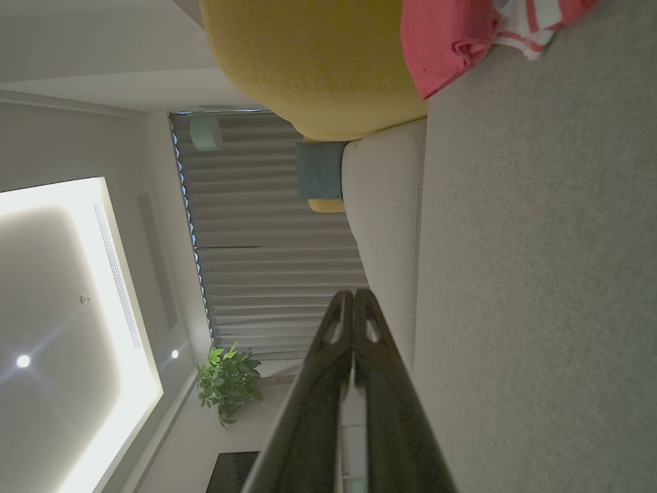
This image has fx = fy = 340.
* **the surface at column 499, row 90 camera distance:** 207 millimeters
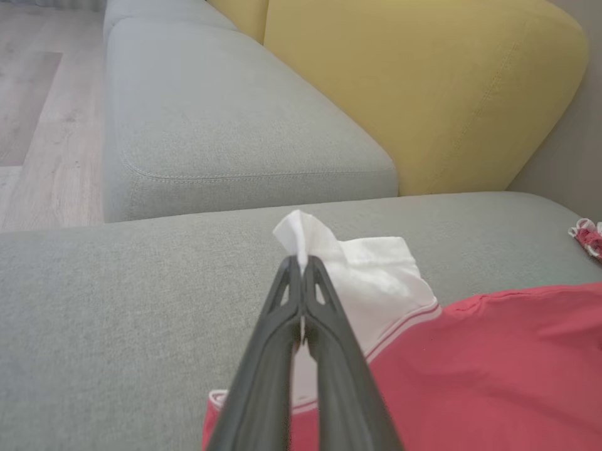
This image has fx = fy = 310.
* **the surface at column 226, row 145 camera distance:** 521 millimeters
